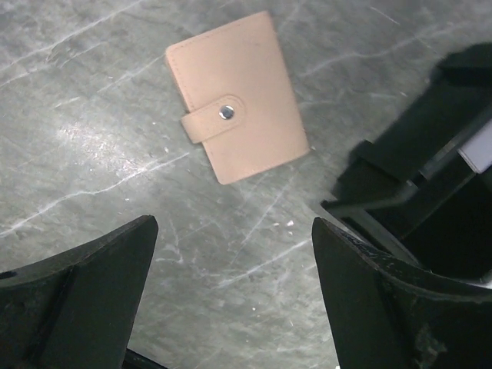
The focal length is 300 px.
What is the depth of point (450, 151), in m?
0.177
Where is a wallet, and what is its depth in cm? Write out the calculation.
Position in the image: (238, 96)
Edge pixels: (214, 29), (257, 173)
Span in pixels = √((257 − 214)² + (173 − 29)²) = 150 px
Actual span ≈ 10.5 cm
Depth = focal length × actual span / span in pixels = 300 × 10.5 / 150 = 21.0 cm
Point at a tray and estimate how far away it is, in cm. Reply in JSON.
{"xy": [415, 184], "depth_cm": 18.2}
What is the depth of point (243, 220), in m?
0.269
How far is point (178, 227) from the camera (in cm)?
26.5
